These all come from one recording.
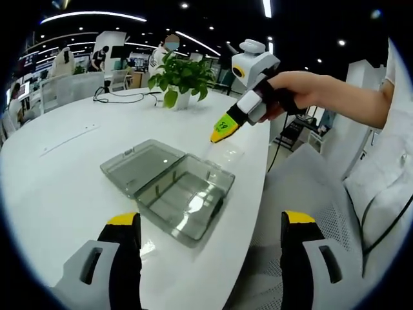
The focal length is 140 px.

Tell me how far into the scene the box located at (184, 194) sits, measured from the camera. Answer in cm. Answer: 25.4 cm
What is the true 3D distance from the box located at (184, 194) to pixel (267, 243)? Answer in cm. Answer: 18.7 cm
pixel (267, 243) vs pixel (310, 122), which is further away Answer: pixel (310, 122)
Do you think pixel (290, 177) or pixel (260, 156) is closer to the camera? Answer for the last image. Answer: pixel (290, 177)
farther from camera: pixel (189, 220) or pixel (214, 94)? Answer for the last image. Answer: pixel (214, 94)
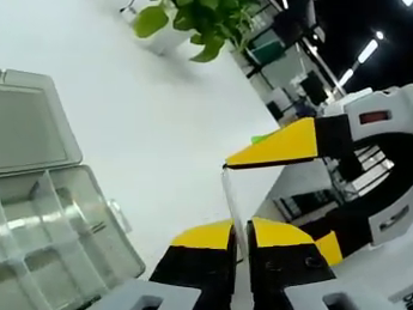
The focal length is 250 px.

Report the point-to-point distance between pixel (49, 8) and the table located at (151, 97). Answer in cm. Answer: 27.3 cm
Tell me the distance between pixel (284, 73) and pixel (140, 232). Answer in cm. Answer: 540.3 cm
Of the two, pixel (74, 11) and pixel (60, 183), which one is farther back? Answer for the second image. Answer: pixel (74, 11)
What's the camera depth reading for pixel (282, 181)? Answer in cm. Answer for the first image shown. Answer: 30.4 cm
